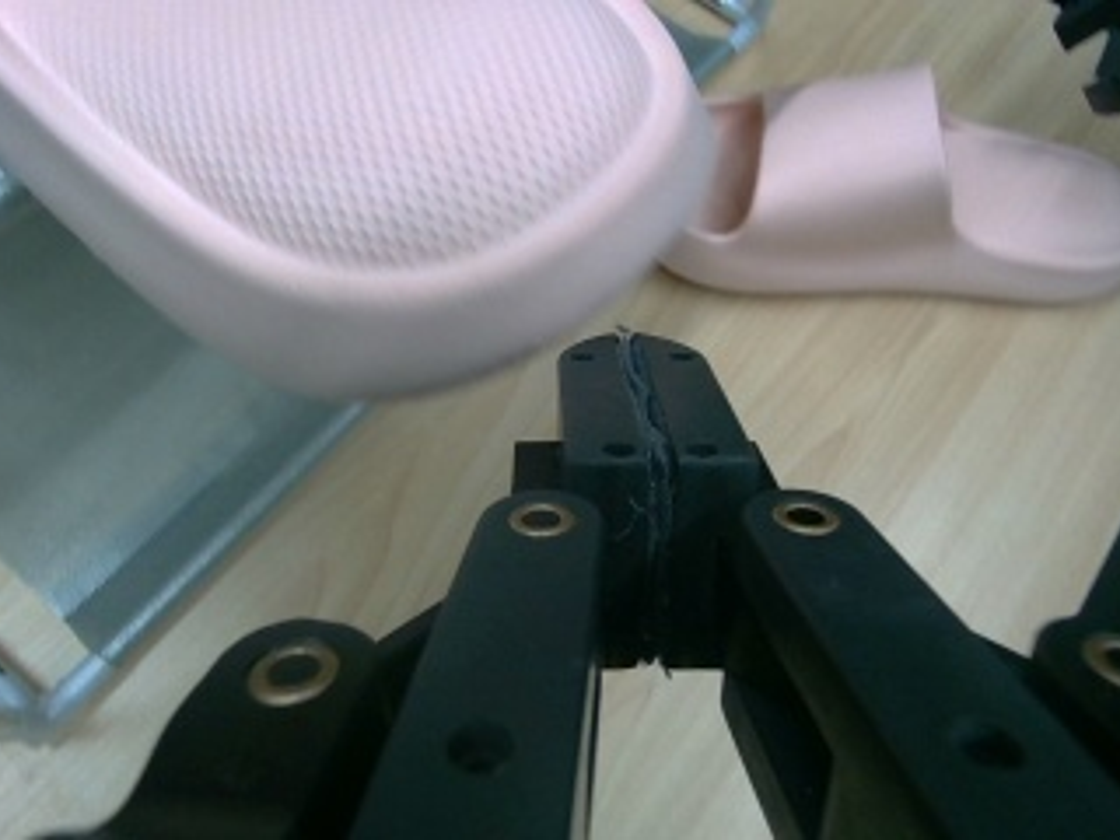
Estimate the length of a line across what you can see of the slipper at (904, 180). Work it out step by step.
Physical size ≈ 9.7 cm
Edge pixels: (901, 290), (909, 70)
Size in pixels = √((909 - 901)² + (290 - 70)²) = 220 px
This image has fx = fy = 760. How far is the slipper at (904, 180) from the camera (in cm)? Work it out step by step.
Depth = focal length · physical size / size in pixels = 760 · 9.7 / 220 = 33.5 cm
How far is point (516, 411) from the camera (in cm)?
33.5
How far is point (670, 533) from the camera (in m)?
0.090
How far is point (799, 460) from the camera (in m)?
0.337
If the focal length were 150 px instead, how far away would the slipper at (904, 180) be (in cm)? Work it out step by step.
Depth = focal length · physical size / size in pixels = 150 · 9.7 / 220 = 6.6 cm
